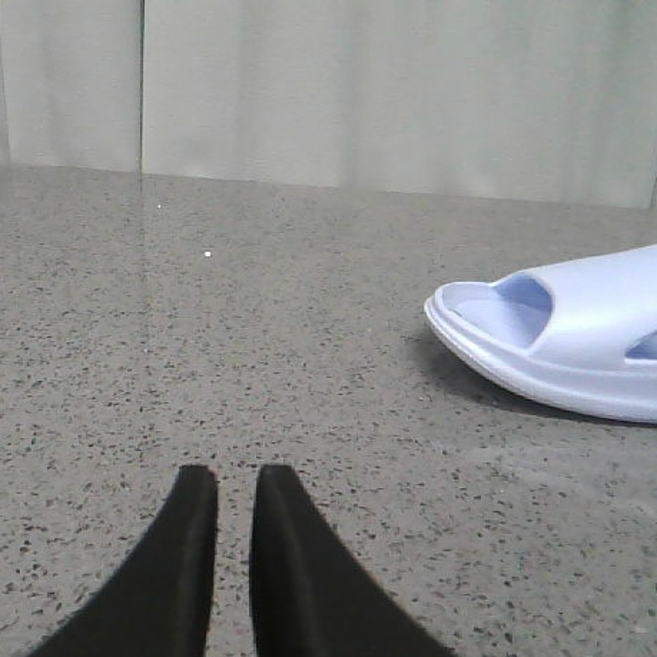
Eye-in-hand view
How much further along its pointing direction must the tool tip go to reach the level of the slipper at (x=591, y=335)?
0.168 m
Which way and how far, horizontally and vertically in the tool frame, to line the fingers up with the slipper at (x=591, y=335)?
0.146 m to the right, then 0.037 m down
